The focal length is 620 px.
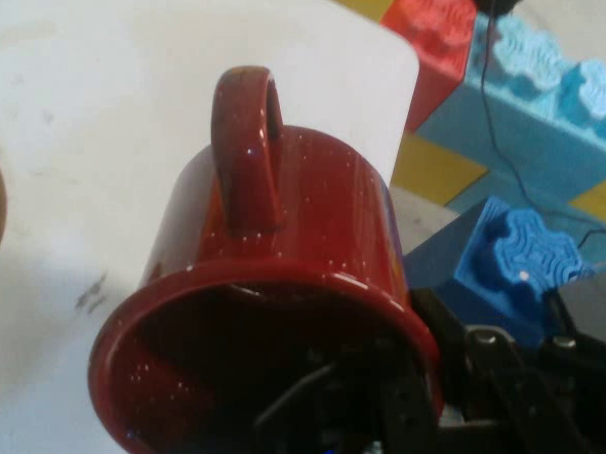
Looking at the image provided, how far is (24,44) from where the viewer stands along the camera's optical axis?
405 millimetres

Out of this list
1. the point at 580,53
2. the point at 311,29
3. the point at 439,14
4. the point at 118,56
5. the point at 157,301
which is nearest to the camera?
the point at 157,301

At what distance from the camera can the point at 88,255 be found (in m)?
0.36

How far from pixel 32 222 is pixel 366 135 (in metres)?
0.25

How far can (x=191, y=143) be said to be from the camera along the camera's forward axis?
419 mm

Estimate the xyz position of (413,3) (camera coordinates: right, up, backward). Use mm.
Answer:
(159, 322, -896)

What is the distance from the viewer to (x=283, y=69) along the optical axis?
476 millimetres

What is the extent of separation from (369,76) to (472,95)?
0.48m

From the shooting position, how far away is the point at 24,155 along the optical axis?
0.38 meters

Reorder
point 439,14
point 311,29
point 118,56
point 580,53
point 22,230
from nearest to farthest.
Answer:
point 22,230 → point 118,56 → point 311,29 → point 439,14 → point 580,53

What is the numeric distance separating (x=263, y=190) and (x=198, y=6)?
0.38 metres

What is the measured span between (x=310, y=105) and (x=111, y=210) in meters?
0.17

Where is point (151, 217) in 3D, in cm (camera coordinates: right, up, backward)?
(-9.5, 0.6, -38.8)

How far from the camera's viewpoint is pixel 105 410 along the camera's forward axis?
161 millimetres

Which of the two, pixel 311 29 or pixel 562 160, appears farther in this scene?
pixel 562 160

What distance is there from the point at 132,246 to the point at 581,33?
5.357 ft

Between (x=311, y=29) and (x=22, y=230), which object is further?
(x=311, y=29)

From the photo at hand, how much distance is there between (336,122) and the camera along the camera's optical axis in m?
0.47

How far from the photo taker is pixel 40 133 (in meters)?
0.39

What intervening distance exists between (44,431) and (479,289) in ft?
1.87

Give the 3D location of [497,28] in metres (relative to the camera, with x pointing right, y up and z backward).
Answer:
(0.290, 0.297, -0.930)

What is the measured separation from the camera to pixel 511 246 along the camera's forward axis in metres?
0.78
